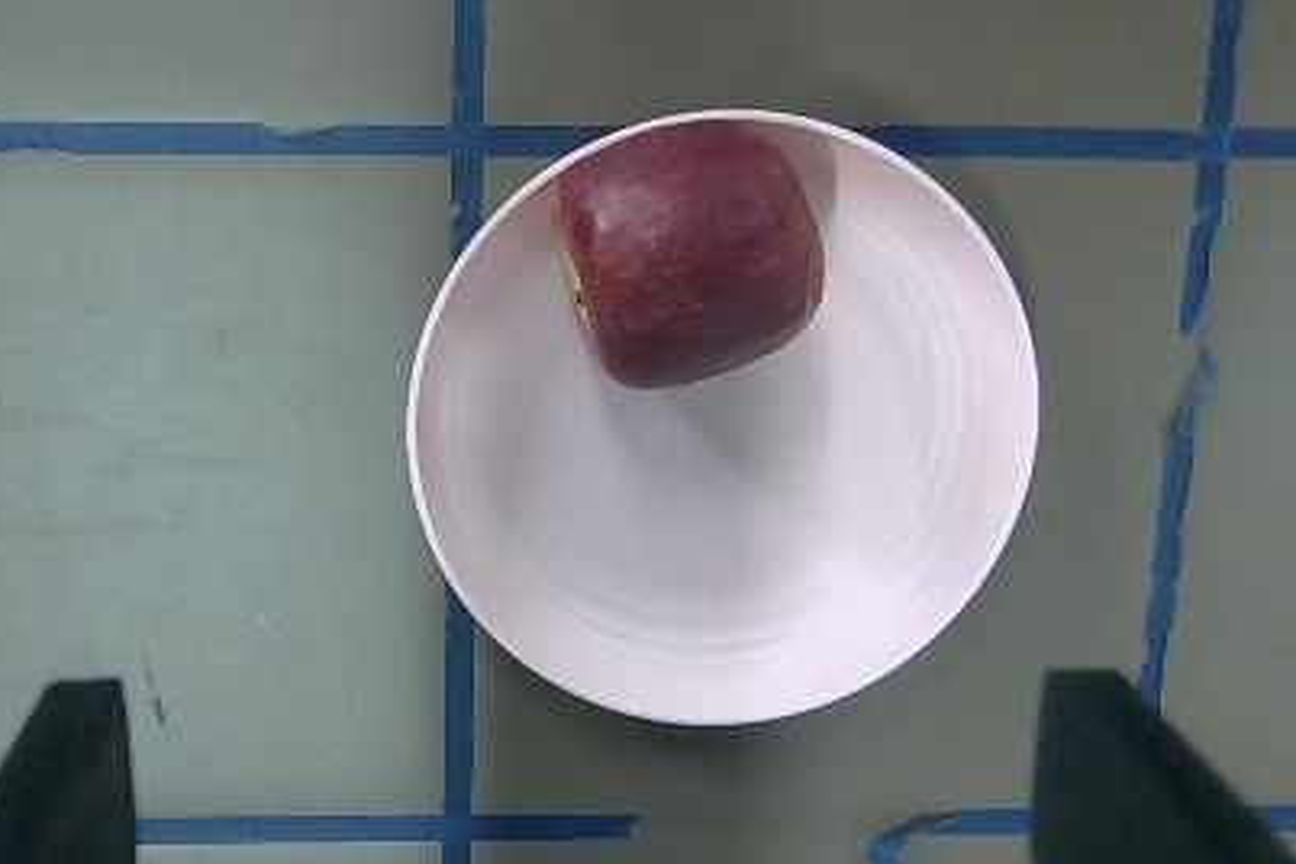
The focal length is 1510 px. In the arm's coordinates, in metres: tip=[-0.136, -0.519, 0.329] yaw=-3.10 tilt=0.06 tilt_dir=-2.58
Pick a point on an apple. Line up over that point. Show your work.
Apple: at (691, 243)
Spot straight below the gripper: (480, 297)
Error right in the picture ≈ 0.055 m
Error up in the picture ≈ 0.022 m
Picture right, in the arm's axes = (cos(yaw), sin(yaw)) = (cos(-3.10), sin(-3.10)) = (-0.999, -0.042)
Picture up, in the arm's axes = (-sin(yaw), cos(yaw)) = (0.042, -0.999)
Move = error right · picture right + error up · picture up = 0.055 · (-0.999, -0.042) + 0.022 · (0.042, -0.999) = (-0.054, -0.024) m
Goal = tip + move = (-0.136, -0.519) + (-0.054, -0.024) = (-0.190, -0.543) m
Length of the move = √((-0.054)² + (-0.024)²) = 0.059 m
Lined up already (within 0.02 m)? 0.059 ≥ 0.02, so no
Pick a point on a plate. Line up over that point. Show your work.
Plate: at (726, 549)
Spot straight below the gripper: (480, 297)
Error right in the picture ≈ 0.081 m
Error up in the picture ≈ -0.089 m
Picture right, in the arm's axes = (cos(yaw), sin(yaw)) = (cos(-3.10), sin(-3.10)) = (-0.999, -0.042)
Picture up, in the arm's axes = (-sin(yaw), cos(yaw)) = (0.042, -0.999)
Move = error right · picture right + error up · picture up = 0.081 · (-0.999, -0.042) + (-0.089) · (0.042, -0.999) = (-0.085, 0.086) m
Goal = tip + move = (-0.136, -0.519) + (-0.085, 0.086) = (-0.221, -0.433) m
Length of the move = √((-0.085)² + 0.086²) = 0.121 m
Lined up already (within 0.02 m)? 0.121 ≥ 0.02, so no
